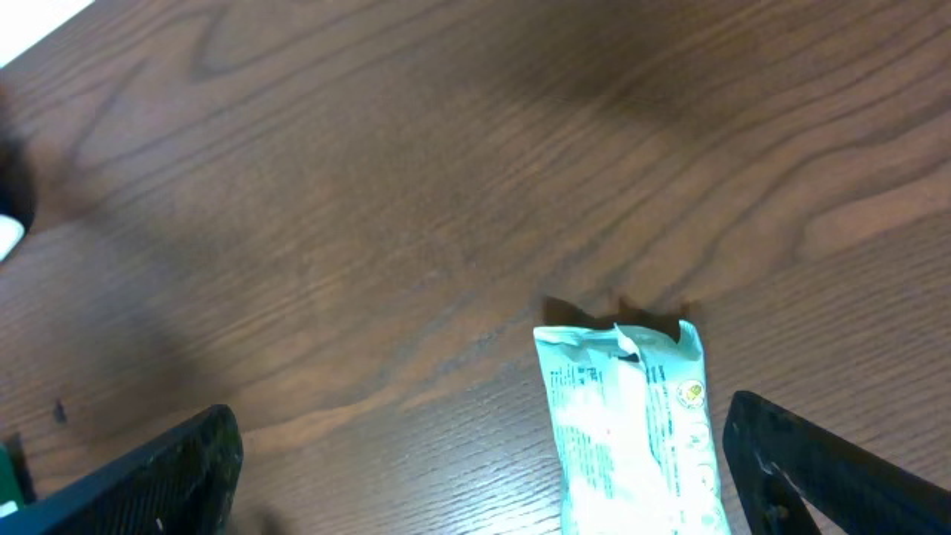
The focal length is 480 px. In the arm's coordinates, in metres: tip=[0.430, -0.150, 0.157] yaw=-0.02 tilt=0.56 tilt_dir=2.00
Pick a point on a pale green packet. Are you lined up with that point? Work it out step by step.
Pale green packet: pixel (632, 424)
Going straight down, the gripper lands at: (550, 357)
Error right in the picture: about 0.038 m
Error up in the picture: about -0.028 m
Picture right, in the arm's axes = (cos(yaw), sin(yaw)) = (cos(-0.02), sin(-0.02)) = (1.000, -0.020)
Picture up, in the arm's axes = (-sin(yaw), cos(yaw)) = (0.020, 1.000)
Move = error right * picture right + error up * picture up = 0.038 * (1.000, -0.020) + (-0.028) * (0.020, 1.000) = (0.037, -0.029) m
Goal = tip + move = (0.430, -0.150) + (0.037, -0.029) = (0.467, -0.179) m
Length of the move = sqrt(0.037^2 + (-0.029)^2) = 0.047 m
Lined up (within 0.02 m)? 0.047 >= 0.02, so no
